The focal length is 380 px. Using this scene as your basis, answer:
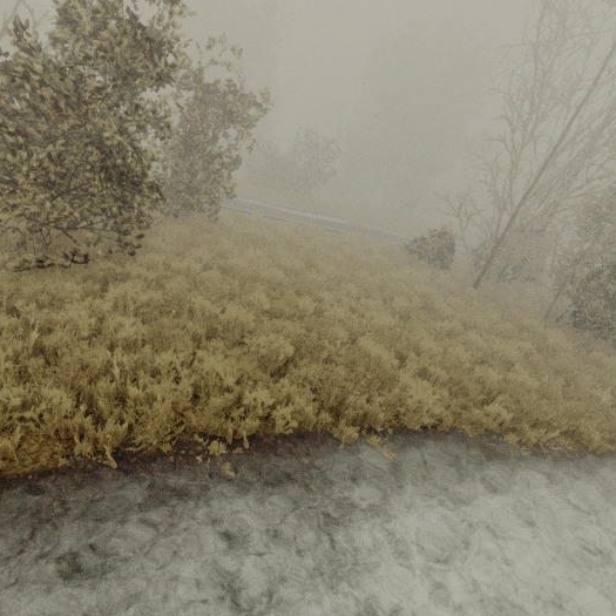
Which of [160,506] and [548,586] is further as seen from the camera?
[548,586]

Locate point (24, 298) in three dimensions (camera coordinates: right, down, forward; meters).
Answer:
(-4.18, -0.14, 5.27)

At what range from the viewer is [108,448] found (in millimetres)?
3669

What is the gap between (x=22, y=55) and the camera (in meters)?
5.18

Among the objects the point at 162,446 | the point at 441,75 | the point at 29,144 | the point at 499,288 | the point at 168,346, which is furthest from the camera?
the point at 441,75

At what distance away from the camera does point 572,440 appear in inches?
281

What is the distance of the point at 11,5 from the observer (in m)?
28.5

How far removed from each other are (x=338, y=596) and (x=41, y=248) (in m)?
8.11

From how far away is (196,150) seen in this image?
10.9 meters

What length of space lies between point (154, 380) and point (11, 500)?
1952mm

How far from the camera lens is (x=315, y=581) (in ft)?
11.3

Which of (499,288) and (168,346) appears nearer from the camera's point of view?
(168,346)

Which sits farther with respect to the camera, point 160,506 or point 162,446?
point 162,446

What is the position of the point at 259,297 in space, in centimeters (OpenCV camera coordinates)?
(-102, -21, 781)

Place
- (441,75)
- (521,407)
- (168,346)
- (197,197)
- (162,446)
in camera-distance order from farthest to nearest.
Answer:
1. (441,75)
2. (197,197)
3. (521,407)
4. (168,346)
5. (162,446)

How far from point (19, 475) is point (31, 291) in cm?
330

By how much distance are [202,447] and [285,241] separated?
1044 cm

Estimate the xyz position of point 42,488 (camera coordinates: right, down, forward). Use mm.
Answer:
(-2482, 1689, 3304)

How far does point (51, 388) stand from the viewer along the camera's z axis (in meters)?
4.13

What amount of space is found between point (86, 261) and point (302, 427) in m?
4.69
